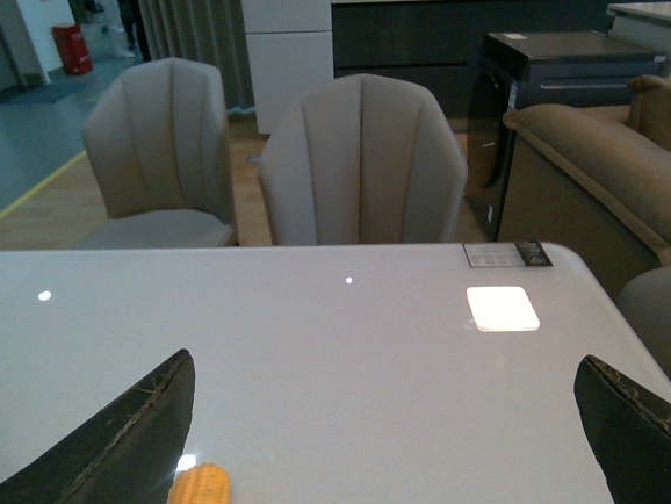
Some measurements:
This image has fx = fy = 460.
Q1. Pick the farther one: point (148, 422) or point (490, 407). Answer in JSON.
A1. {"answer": "point (490, 407)"}

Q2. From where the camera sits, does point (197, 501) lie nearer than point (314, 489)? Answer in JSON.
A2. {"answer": true}

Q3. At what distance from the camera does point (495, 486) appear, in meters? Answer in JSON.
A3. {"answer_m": 0.437}

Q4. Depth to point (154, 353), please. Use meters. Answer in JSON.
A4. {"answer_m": 0.614}

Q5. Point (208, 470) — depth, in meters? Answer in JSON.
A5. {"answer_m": 0.397}

